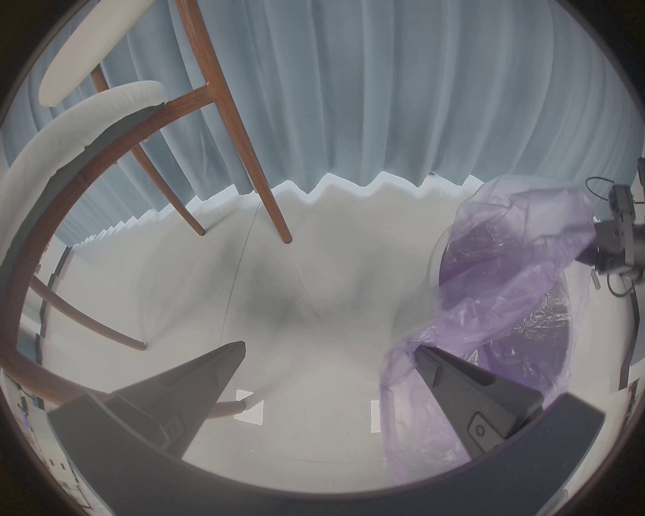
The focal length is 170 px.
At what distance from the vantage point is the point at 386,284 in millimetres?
394

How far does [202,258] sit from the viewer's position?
0.49 meters

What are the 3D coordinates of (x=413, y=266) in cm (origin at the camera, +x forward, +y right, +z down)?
(40.9, 22.9, 2.2)

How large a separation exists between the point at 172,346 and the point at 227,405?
273 millimetres

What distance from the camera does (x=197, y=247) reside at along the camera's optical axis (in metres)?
0.52

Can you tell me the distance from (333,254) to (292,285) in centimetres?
13.0

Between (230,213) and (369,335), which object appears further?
(230,213)

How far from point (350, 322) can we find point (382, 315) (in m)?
0.07

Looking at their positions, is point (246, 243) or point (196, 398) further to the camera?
point (246, 243)

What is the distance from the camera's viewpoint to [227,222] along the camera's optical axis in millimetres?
565

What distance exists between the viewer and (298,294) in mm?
405

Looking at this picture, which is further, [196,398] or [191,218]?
[191,218]

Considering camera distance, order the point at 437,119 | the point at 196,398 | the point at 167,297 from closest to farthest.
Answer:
the point at 196,398
the point at 437,119
the point at 167,297

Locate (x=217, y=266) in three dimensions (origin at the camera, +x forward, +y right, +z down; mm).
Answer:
(472, -311, 25)

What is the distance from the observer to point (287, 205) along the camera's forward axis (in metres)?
0.57

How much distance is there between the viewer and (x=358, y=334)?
342 millimetres

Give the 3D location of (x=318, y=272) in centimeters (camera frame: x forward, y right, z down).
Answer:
(43.0, -0.7, 3.6)

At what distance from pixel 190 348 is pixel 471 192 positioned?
3.492 feet

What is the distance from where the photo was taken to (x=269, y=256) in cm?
47.1

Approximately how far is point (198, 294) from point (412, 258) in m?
0.59

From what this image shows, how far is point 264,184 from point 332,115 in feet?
1.06

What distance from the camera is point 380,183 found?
59.0cm

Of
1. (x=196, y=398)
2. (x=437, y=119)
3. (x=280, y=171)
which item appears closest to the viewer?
(x=196, y=398)
